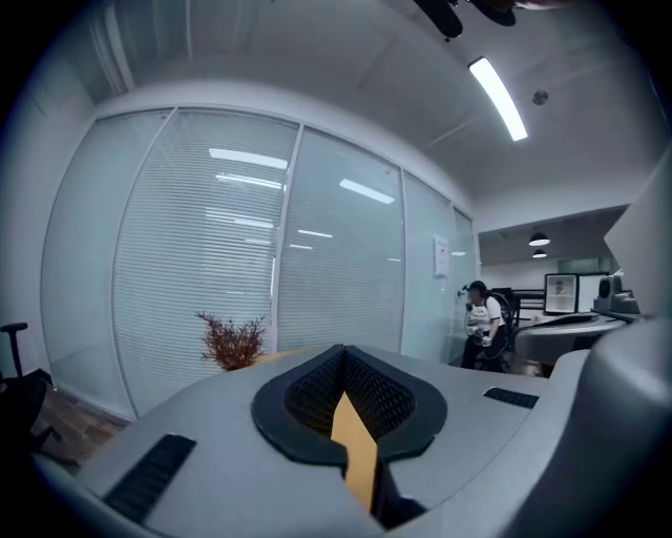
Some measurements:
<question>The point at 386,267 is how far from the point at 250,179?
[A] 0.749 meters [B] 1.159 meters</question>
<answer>B</answer>
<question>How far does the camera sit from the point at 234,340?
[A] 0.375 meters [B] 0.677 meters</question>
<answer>A</answer>
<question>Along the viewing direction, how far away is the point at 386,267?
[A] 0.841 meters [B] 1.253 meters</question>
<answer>B</answer>
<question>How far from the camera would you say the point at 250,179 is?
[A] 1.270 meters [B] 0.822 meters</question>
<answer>B</answer>
